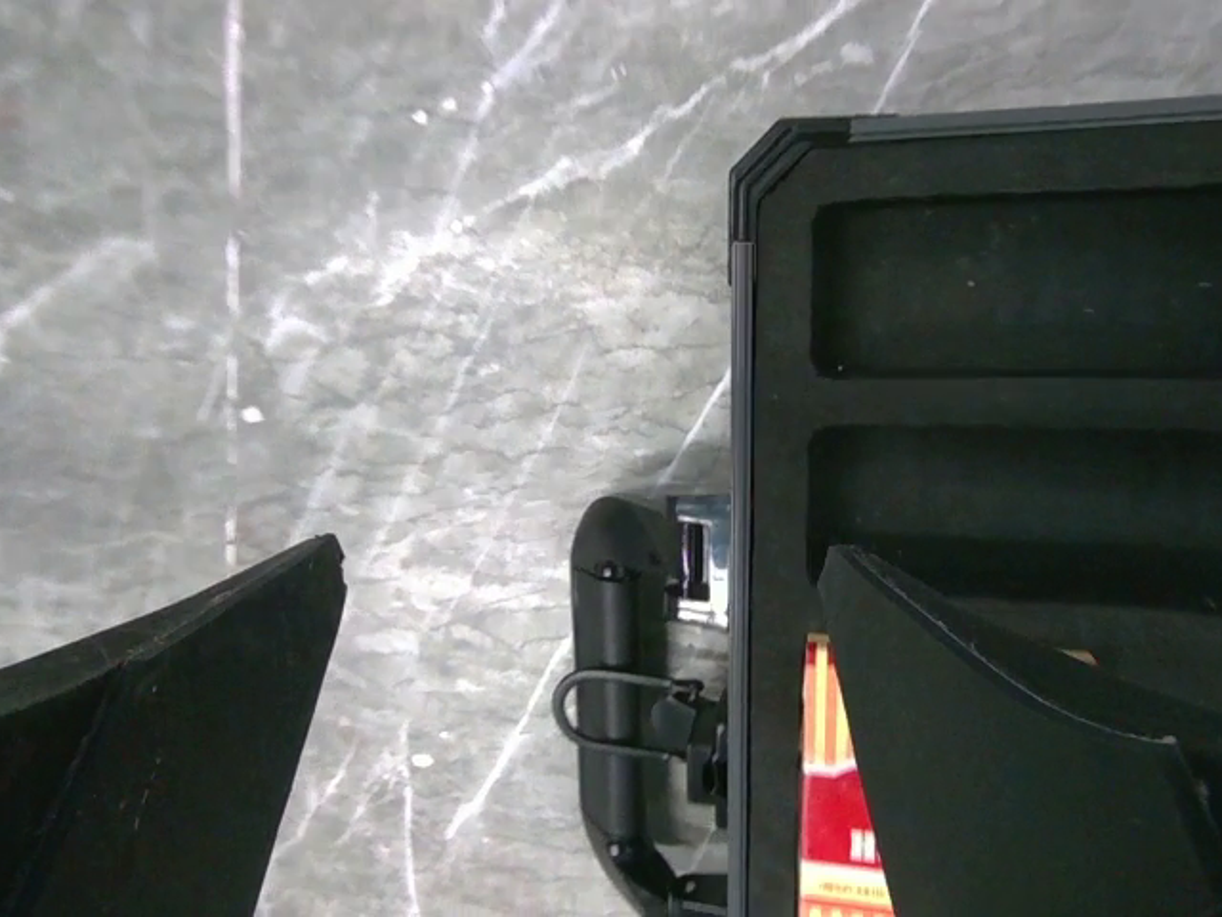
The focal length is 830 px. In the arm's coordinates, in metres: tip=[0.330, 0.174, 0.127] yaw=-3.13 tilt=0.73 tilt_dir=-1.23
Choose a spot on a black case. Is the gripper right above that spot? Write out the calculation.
Black case: pixel (1085, 383)
Spot straight below the gripper: (698, 448)
Error right in the picture ~ 0.095 m
Error up in the picture ~ 0.028 m
Picture right, in the arm's axes = (cos(yaw), sin(yaw)) = (cos(-3.13), sin(-3.13)) = (-1.000, -0.012)
Picture up, in the arm's axes = (-sin(yaw), cos(yaw)) = (0.012, -1.000)
Move = error right * picture right + error up * picture up = 0.095 * (-1.000, -0.012) + 0.028 * (0.012, -1.000) = (-0.095, -0.029) m
New position = tip + move = (0.330, 0.174) + (-0.095, -0.029) = (0.235, 0.145) m
Distance to move = sqrt((-0.095)**2 + (-0.029)**2) = 0.099 m
Lined up (within 0.02 m)? 0.099 >= 0.02, so no
